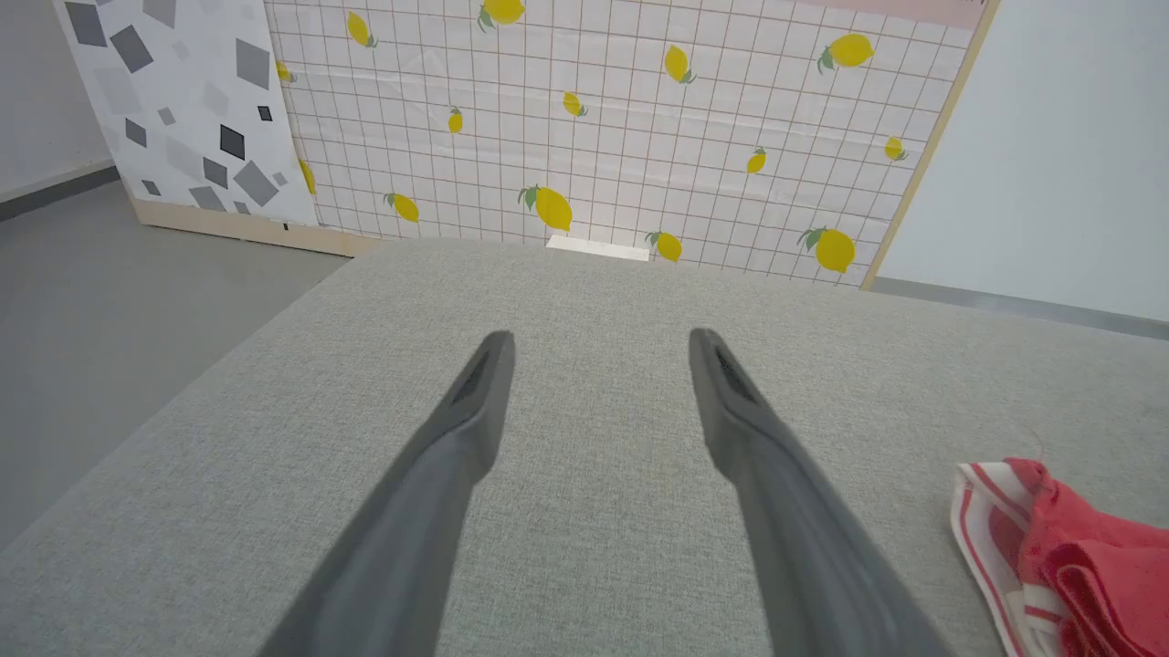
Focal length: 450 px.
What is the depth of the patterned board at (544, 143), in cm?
90.1
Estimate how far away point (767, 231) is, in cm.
91.0
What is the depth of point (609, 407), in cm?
27.1
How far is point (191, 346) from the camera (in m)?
0.853
